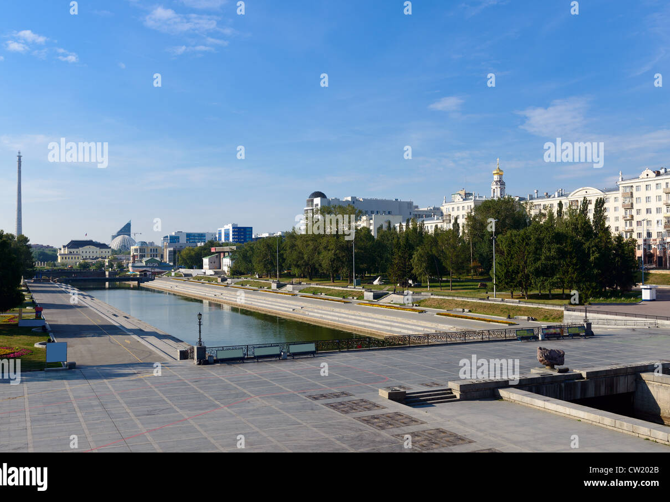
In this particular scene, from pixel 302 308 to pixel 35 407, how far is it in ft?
156

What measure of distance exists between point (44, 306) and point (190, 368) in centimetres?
5013

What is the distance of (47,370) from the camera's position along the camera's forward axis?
25090 mm

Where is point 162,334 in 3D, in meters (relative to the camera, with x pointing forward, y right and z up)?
(42.59, -14.61, -7.13)

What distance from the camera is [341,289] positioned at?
75.4 meters

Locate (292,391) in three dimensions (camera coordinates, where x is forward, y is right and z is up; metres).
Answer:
(20.70, -1.75, -5.76)

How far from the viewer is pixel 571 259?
50.6 m

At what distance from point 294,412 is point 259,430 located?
2.16m

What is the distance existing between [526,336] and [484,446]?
2200cm

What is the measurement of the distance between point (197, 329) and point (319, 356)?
30.5 meters

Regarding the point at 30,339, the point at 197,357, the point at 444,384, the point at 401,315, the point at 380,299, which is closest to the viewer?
the point at 444,384

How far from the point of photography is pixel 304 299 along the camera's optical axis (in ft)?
234

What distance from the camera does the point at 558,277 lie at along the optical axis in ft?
167

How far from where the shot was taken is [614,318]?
40.3m

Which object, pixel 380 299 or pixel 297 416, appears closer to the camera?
pixel 297 416

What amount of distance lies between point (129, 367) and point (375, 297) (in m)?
41.8

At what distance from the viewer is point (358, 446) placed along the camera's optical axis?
14.2 m

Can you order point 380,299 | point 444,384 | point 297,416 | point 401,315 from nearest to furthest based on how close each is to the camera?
point 297,416, point 444,384, point 401,315, point 380,299

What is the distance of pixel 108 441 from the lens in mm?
14403

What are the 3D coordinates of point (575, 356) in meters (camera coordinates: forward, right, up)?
(28.37, 13.34, -5.85)

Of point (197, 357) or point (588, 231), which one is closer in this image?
point (197, 357)

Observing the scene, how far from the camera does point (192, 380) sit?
74.3 feet
